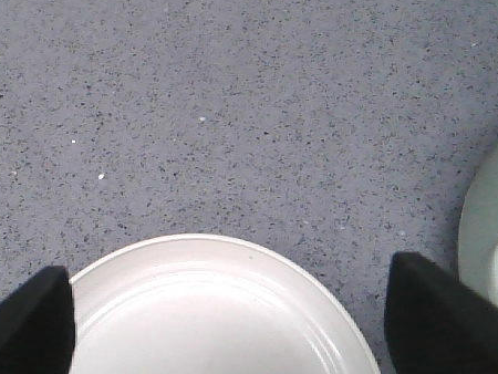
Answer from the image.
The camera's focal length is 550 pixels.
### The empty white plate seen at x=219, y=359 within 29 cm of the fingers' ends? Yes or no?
Yes.

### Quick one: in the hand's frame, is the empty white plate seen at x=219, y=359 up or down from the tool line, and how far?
14.2 cm down.

